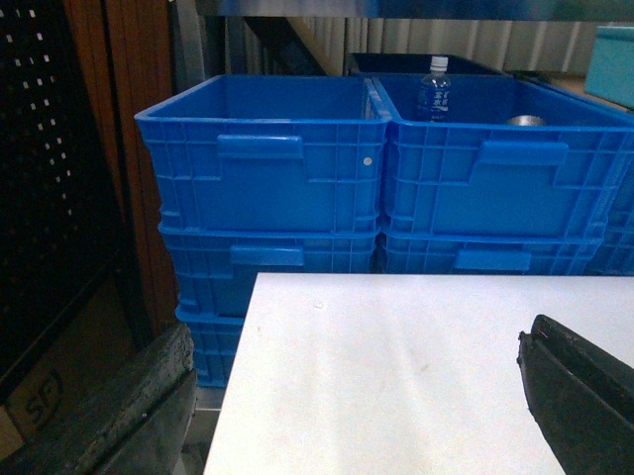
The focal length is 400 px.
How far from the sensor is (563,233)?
0.55 meters

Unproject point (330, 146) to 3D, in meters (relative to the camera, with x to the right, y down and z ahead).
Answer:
(0.005, -0.124, 0.495)

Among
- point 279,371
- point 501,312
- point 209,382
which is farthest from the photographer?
point 209,382

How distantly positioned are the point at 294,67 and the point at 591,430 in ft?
4.43

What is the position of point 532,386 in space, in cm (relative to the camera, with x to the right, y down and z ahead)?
(5.0, 3.4, 9.7)

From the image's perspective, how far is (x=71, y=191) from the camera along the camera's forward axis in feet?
2.76

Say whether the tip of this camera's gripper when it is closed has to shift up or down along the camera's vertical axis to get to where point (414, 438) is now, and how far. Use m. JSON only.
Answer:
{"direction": "down", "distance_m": 0.145}

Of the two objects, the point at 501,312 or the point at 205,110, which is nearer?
the point at 501,312

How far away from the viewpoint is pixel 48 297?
789 mm

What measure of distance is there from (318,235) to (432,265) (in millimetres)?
173

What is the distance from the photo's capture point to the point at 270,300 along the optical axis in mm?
517

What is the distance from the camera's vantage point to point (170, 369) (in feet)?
0.29

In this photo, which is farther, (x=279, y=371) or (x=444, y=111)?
(x=444, y=111)

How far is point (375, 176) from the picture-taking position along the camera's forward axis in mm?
520

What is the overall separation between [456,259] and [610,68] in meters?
0.39

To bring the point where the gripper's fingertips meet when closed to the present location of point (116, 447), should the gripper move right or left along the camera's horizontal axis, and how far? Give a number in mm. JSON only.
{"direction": "left", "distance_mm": 48}

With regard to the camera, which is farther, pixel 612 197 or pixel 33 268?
pixel 33 268

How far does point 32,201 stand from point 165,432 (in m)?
0.85

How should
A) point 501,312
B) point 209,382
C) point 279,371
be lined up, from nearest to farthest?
point 279,371, point 501,312, point 209,382

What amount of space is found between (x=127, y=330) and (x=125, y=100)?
59.7 cm

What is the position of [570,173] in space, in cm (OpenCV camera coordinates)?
(31.1, -9.4, 50.8)

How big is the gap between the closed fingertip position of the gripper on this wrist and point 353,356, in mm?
348

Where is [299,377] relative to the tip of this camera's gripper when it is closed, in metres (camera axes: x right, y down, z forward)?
(-0.036, 0.110, 0.307)

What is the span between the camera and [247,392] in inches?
15.37

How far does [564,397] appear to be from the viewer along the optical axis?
0.08m

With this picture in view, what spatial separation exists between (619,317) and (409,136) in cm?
34.7

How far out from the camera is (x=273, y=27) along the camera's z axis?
1.21 meters
